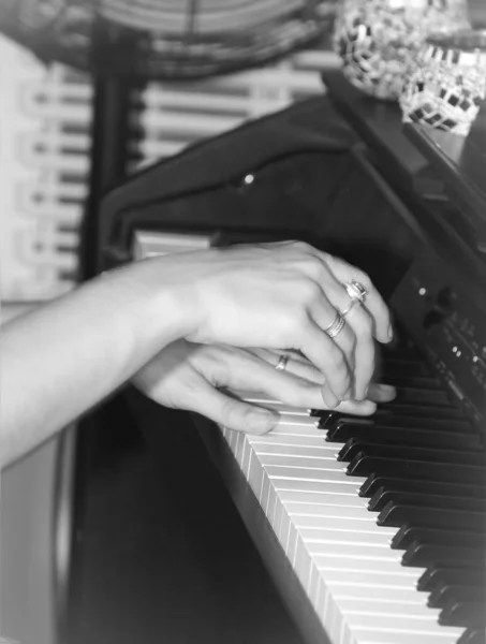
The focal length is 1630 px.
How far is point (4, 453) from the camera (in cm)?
78.2
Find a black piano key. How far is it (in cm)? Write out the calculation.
Position in the image: (400, 415)
Endpoints: (310, 413), (471, 424)
Apparent size = √((471 - 310)² + (424 - 413)²) = 161 px
Actual size ≈ 8.9 cm
Distance = focal length × actual size / apparent size = 1630 × 8.9 / 161 = 90.1 cm
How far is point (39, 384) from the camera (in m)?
0.777
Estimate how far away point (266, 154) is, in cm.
118.3
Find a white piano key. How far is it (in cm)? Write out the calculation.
Position in the image: (398, 625)
Endpoints: (345, 618), (462, 631)
Apparent size = √((462 - 345)² + (631 - 618)²) = 118 px
Actual size ≈ 5.2 cm
Distance = focal length × actual size / apparent size = 1630 × 5.2 / 118 = 71.8 cm
